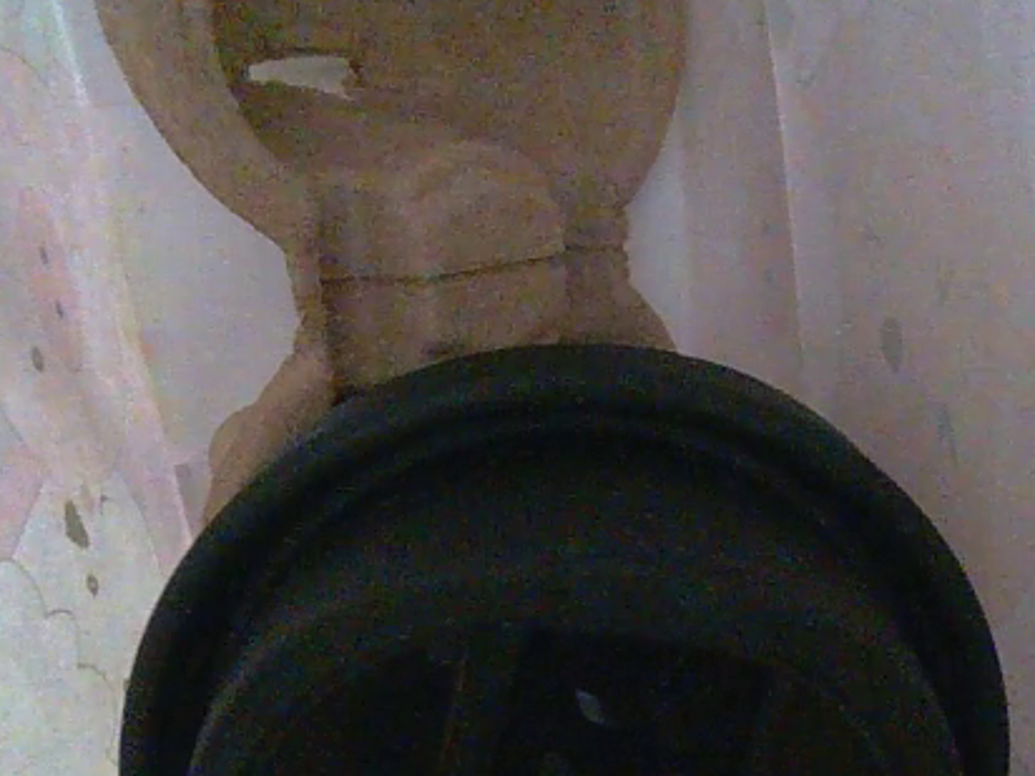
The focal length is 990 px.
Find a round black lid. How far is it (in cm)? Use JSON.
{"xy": [566, 706], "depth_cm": 7.6}
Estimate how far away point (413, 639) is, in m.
0.073
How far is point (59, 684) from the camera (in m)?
0.137
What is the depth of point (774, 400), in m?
0.087
